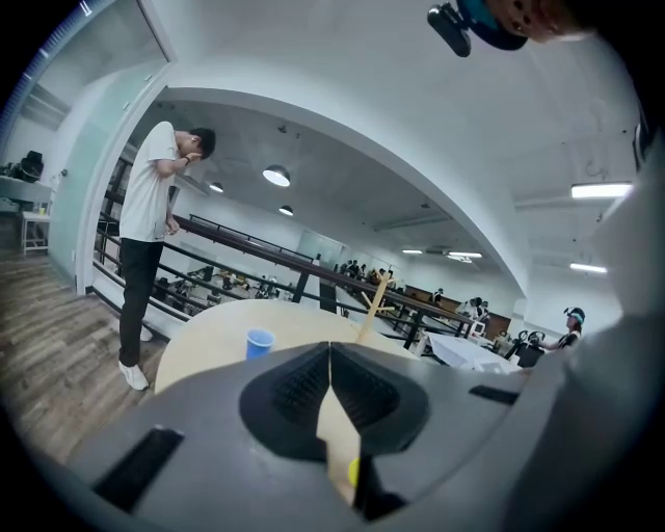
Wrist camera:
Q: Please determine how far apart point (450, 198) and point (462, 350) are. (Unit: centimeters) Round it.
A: Somewhere around 150 centimeters.
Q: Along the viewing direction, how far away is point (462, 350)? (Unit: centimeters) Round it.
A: It's about 100 centimeters away.
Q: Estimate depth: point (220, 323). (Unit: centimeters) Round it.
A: Approximately 43 centimeters.
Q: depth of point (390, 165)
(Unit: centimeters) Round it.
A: That's 132 centimeters.
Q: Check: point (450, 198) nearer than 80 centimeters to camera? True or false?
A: False
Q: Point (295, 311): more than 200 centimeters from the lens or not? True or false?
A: False
